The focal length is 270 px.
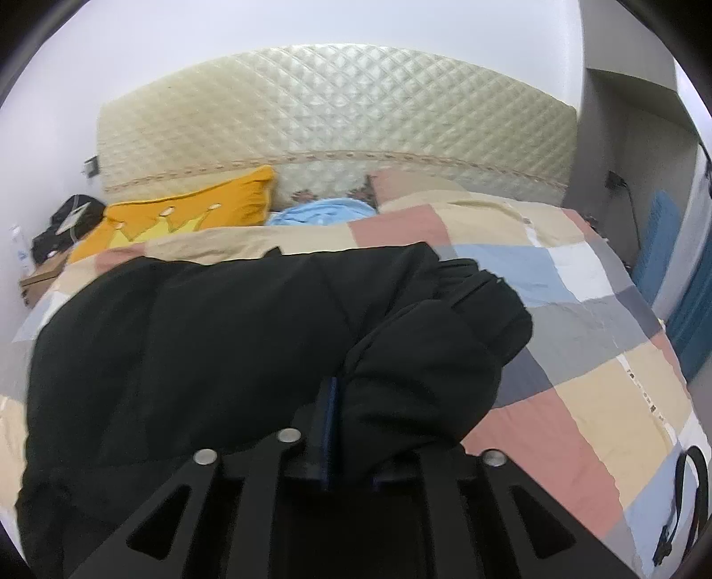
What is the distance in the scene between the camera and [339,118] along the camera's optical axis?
612 mm

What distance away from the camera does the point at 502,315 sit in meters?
0.10

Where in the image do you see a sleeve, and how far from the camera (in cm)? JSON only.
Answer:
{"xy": [436, 356], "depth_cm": 8.6}

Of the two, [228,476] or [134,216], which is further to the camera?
[134,216]

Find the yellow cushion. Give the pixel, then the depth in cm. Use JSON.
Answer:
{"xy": [178, 218], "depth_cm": 50.4}

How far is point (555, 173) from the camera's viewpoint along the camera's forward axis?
68.5 centimetres

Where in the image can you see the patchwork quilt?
(592, 401)

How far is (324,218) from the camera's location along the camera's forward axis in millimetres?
598

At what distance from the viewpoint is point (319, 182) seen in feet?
2.37

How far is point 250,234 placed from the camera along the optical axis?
0.49 metres

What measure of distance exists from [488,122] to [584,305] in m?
0.59

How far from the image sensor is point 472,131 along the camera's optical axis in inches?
24.52

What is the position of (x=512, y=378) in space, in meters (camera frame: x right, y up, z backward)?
(0.206, -0.087, -0.301)

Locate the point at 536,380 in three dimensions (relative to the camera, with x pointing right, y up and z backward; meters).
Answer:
(0.245, -0.092, -0.297)

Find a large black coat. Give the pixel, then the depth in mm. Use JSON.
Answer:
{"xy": [187, 339], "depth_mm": 112}

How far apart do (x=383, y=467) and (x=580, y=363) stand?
1.405ft

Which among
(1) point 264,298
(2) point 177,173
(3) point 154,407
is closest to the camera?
(3) point 154,407

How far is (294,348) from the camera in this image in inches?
4.96

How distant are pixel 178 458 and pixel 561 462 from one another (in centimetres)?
35.5

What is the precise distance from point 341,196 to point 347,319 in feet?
2.30

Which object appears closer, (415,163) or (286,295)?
(286,295)
